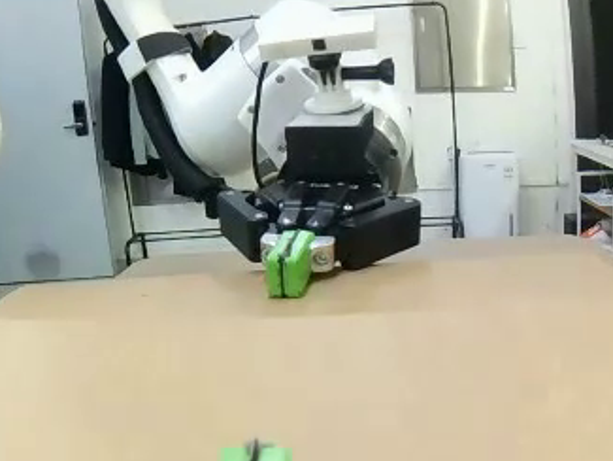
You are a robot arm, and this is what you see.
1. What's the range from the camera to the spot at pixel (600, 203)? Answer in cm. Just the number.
292.0
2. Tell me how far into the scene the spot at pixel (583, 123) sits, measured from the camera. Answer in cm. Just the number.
387.9
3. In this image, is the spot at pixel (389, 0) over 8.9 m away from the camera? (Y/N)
N
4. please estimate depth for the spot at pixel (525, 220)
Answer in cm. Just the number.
402.9
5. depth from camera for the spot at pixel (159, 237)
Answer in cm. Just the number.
421.0
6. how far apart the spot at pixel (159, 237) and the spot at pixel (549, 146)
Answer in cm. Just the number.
250.5
